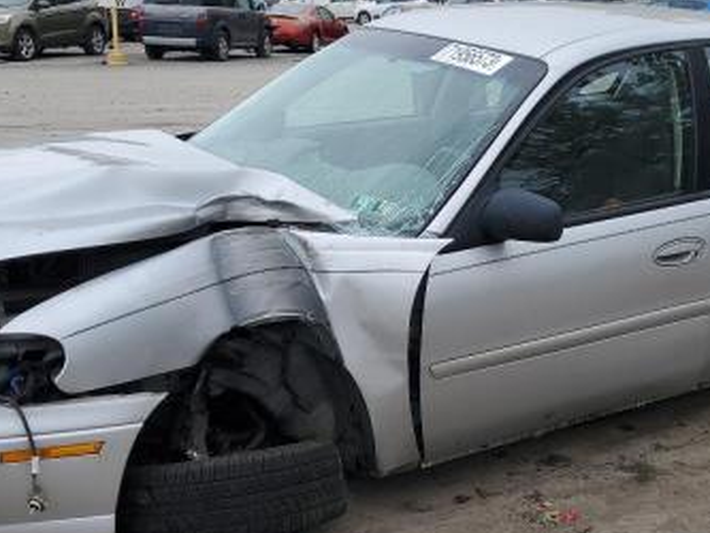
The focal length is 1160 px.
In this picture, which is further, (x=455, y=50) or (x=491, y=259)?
(x=455, y=50)

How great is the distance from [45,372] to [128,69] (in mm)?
21458

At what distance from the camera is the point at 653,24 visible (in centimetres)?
437

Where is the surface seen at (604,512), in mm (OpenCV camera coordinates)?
(845, 834, 3879)

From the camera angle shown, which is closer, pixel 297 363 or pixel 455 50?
pixel 297 363

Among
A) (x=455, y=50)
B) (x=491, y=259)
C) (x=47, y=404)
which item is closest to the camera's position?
(x=47, y=404)

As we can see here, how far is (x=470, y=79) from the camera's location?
4128 millimetres

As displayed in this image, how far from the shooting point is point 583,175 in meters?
3.96

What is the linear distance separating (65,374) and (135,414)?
227 mm

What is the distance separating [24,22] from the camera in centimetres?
2504

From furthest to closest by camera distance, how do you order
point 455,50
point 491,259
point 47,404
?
point 455,50, point 491,259, point 47,404

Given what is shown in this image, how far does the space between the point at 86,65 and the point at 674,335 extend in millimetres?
22028

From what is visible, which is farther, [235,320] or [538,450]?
[538,450]

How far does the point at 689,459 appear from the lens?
14.1ft

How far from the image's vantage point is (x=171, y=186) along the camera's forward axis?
3.46 metres

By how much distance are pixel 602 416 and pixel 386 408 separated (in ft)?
3.76

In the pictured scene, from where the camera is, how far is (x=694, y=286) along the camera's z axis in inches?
162

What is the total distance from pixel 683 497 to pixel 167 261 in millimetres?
2019

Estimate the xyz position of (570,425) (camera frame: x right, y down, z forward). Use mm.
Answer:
(770, 567, 4113)

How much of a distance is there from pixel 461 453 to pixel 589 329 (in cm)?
60

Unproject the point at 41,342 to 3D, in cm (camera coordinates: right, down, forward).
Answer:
(-80, 19, 300)

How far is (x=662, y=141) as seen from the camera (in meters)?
4.15

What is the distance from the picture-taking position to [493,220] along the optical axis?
11.7 ft
